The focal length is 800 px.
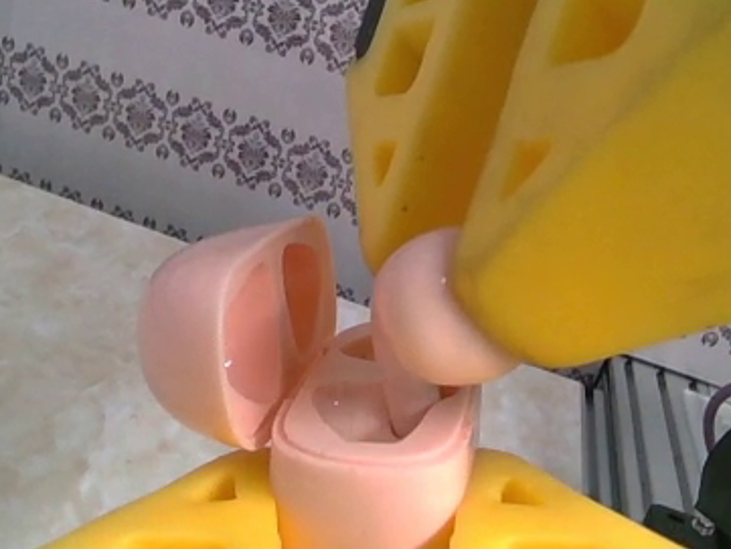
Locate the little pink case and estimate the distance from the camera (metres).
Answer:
(367, 491), 0.077 metres

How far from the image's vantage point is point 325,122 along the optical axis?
0.719 m

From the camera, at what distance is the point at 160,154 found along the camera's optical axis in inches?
30.35

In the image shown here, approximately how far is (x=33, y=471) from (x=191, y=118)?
405 millimetres

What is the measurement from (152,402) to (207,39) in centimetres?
36.1

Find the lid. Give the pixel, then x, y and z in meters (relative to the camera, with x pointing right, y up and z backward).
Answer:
[225, 337], at (-0.014, -0.006, -0.083)

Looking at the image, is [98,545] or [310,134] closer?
[98,545]

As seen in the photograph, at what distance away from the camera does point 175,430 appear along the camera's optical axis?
19.42 inches

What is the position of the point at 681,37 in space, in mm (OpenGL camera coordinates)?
(24, 18, -58)

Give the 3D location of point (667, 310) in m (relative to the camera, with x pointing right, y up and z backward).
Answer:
(0.027, -0.003, -0.072)

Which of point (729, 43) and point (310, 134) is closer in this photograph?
point (729, 43)

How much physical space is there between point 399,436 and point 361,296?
0.687m

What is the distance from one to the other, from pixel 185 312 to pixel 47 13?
2.500 ft

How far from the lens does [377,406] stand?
0.292ft

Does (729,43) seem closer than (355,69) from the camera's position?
Yes

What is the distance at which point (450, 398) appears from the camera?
0.088 m

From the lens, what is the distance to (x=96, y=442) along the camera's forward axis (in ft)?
1.527

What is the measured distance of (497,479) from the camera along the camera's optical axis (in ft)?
0.283

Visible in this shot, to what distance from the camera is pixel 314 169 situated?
73.9 cm
